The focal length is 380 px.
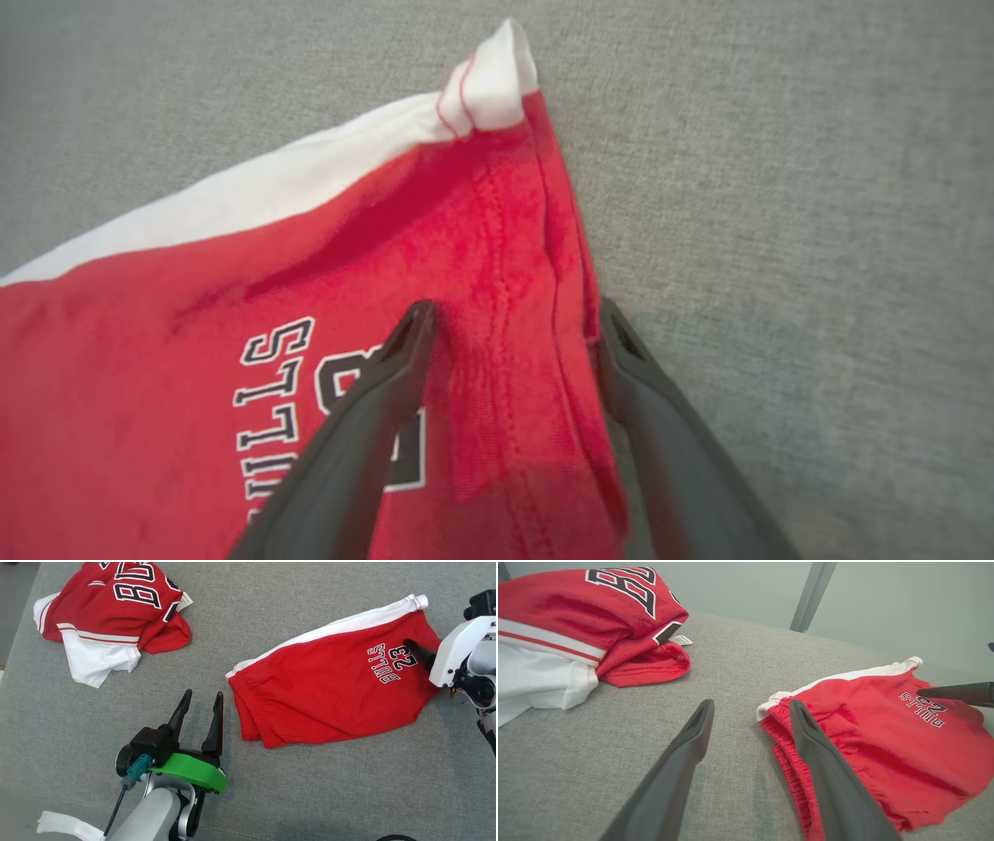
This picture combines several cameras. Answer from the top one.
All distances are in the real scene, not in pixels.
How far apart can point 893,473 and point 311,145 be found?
7.02 inches

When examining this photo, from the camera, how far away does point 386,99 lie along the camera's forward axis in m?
0.135

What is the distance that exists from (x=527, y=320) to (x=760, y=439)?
6.1 centimetres

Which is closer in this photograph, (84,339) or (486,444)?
(486,444)

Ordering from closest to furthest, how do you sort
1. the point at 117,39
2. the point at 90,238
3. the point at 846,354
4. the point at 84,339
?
the point at 846,354 → the point at 84,339 → the point at 90,238 → the point at 117,39

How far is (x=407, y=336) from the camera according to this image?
9.1 centimetres

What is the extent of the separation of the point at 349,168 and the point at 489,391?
0.078 metres

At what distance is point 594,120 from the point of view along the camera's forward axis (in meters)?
0.115

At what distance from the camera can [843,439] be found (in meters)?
0.084

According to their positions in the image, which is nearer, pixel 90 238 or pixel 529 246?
pixel 529 246

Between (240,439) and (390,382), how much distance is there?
72 millimetres

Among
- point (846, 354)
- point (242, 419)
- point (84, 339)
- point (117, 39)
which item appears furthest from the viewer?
point (117, 39)

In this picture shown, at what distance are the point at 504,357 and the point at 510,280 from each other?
0.020 metres

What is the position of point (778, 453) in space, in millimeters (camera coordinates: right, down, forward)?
(66, 41, 87)

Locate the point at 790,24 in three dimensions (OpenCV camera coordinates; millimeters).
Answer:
(88, -76, 109)

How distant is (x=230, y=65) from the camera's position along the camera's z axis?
0.530ft

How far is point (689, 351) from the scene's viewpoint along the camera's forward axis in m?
0.095

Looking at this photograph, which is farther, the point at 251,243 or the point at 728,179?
the point at 251,243

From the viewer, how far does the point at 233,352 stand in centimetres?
12.3

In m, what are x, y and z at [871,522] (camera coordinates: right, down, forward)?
(0.084, 0.054, 0.080)

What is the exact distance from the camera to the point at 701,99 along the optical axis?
10.9 centimetres

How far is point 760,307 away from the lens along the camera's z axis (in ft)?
0.307

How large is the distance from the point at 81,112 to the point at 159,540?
0.212m
